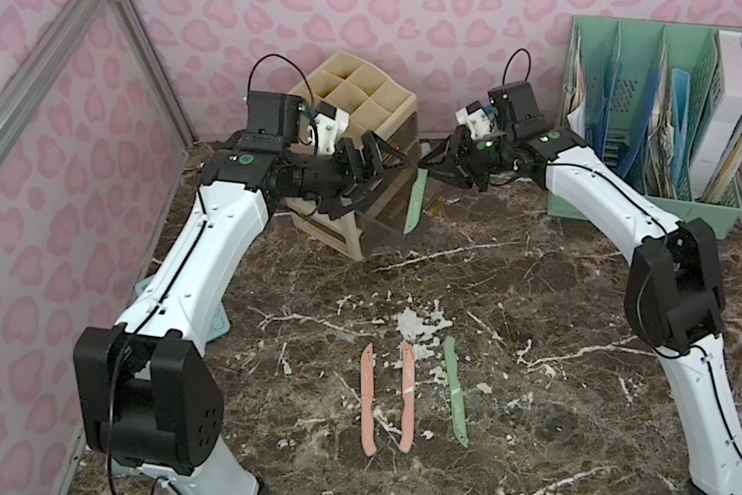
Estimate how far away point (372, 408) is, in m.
0.866
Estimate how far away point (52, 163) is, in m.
0.862
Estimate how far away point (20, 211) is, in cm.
79.3
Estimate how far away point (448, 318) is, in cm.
96.8
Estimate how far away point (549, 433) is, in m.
0.845
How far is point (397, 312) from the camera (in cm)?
97.1
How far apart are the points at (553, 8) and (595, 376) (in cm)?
64.6
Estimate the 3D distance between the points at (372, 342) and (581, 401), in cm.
34.3
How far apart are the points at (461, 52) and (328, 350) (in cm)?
60.9
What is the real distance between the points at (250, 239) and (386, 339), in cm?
42.7
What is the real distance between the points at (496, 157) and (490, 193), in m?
0.299
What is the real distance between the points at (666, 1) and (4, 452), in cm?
124.1
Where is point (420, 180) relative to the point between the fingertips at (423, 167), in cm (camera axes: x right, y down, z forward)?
-0.5, 2.2, -0.8
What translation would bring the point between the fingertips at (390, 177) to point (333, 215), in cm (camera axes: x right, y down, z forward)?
-7.8, 5.4, -2.1
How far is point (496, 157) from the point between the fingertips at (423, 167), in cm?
15.0
